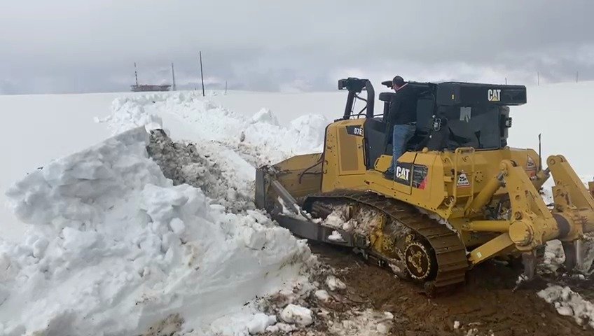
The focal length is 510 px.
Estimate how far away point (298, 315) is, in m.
4.879
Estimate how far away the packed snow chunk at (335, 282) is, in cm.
572.1
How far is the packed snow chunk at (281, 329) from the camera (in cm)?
471.9
